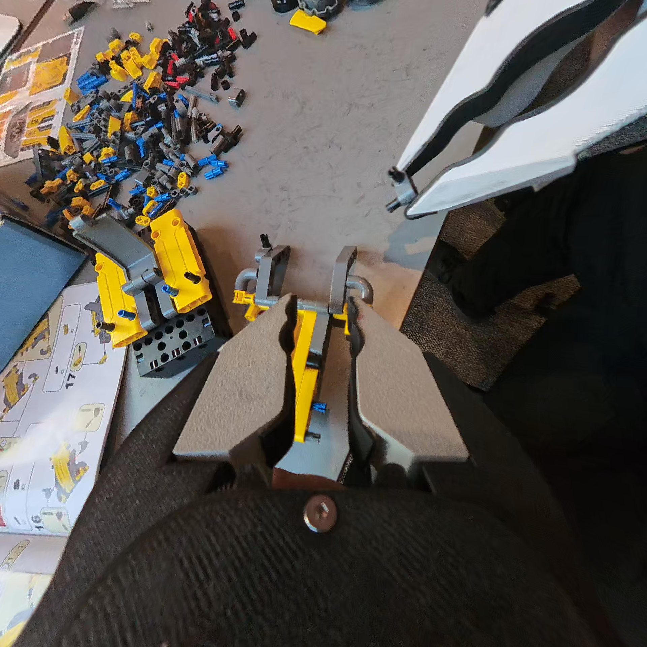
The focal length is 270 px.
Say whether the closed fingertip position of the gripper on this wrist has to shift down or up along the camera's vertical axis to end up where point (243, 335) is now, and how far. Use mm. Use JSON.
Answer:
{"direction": "down", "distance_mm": 19}

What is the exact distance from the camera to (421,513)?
0.050 metres

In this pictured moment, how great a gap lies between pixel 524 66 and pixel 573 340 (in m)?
0.273

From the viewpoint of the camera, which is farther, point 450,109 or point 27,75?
point 27,75

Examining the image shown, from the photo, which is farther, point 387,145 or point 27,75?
point 27,75

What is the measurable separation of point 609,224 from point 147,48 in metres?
0.510

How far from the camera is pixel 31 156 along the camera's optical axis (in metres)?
0.292

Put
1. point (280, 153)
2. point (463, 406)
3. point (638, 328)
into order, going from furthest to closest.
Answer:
1. point (638, 328)
2. point (280, 153)
3. point (463, 406)

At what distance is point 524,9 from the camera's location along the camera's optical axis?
0.097 metres

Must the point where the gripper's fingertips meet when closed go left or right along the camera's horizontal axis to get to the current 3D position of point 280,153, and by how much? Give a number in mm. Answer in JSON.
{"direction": "left", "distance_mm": 35}

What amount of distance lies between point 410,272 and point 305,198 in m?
0.097

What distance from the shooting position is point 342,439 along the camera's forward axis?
0.521 feet

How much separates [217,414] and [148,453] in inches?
0.65

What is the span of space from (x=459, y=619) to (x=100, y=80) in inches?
18.59

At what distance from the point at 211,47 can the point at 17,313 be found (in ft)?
0.963

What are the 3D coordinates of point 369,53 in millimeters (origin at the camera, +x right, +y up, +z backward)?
(38, 222, -223)

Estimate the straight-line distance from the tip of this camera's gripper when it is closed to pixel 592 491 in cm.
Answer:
26.2

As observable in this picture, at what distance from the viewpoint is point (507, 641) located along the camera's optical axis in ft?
0.122

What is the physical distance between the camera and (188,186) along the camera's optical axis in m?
0.227

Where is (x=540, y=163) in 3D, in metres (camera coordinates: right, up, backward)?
(0.080, 0.059, -0.101)

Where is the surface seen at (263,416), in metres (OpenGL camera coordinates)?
(-0.016, -0.025, -0.072)

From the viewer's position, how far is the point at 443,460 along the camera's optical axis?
62mm

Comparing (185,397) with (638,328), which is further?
(638,328)

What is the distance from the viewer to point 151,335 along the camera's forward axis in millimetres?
176

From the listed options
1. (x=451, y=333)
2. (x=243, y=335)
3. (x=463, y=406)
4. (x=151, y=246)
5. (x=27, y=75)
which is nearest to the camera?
(x=463, y=406)

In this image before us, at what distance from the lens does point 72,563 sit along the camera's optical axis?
4.7cm

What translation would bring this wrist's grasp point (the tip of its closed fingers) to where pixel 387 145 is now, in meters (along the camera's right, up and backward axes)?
(0.047, 0.115, -0.047)
